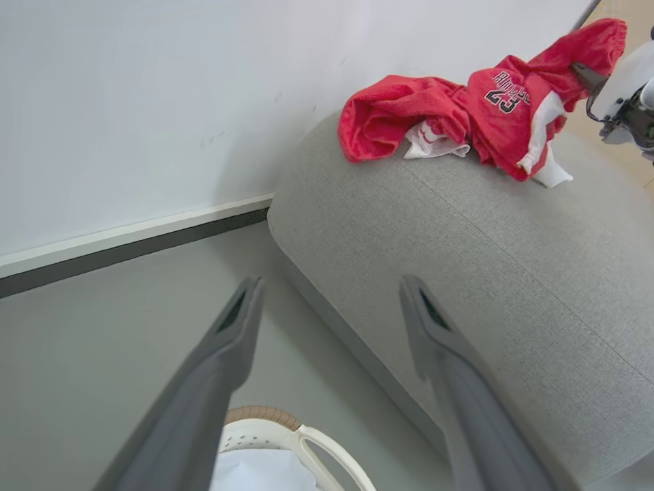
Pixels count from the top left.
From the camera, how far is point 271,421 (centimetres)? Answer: ~30.6 centimetres
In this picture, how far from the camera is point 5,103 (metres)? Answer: ~0.297 metres
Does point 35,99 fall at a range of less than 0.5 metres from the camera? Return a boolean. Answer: true
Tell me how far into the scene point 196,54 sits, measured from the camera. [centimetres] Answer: ~39.5 centimetres
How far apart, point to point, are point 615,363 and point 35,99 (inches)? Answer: ~24.3 inches
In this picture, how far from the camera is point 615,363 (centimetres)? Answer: ~30.9 centimetres
